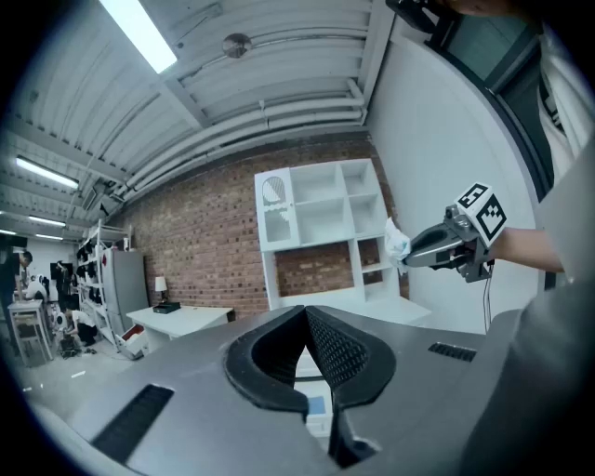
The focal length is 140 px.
Distance to the spot at x=311, y=277 exceeds distance to the spot at x=346, y=204 by how much? Answer: 0.25 m.
Taking depth into account, what's the distance between the spot at x=346, y=204 and the spot at x=311, y=277? Answer: 0.71 m.
Not the pixel distance, the real one: how far is the spot at x=191, y=187 from the spot at x=355, y=260? Answer: 2.00 m.
distance camera the spot at x=249, y=289 Answer: 1.28 m.
Of the spot at x=293, y=145 and the spot at x=281, y=223, which has the smaller depth? Answer: The spot at x=281, y=223.
What's the z-distance of the spot at x=191, y=187 from the camera? Answer: 1.46 m.
How far does the spot at x=355, y=260 lie from the point of view of this shot? Answer: 1.03 m.
So how far is the spot at x=281, y=223 from the spot at x=249, y=289? Answer: 0.76 m.
